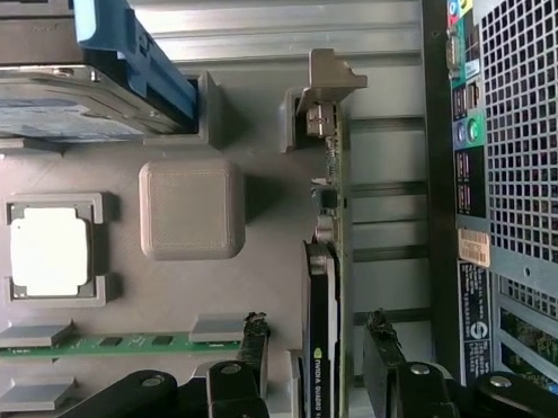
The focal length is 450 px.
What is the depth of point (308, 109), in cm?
20.3
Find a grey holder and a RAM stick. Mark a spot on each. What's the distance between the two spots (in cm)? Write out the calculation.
Grey holder: at (189, 212), depth ≈ 12.6 cm
RAM stick: at (107, 345), depth ≈ 24.7 cm
Difference across the image ≈ 10.9 cm
Depth difference = 24.7 − 12.6 = 12.1 cm
Straight-line distance = √(difference across the image² + depth difference²) = √(10.9² + 12.1²) = 16.3 cm
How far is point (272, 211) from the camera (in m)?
0.27
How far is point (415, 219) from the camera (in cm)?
27.4
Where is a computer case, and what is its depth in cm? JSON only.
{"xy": [547, 150], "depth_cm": 16.9}
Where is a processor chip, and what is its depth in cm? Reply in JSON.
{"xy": [50, 250], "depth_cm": 24.7}
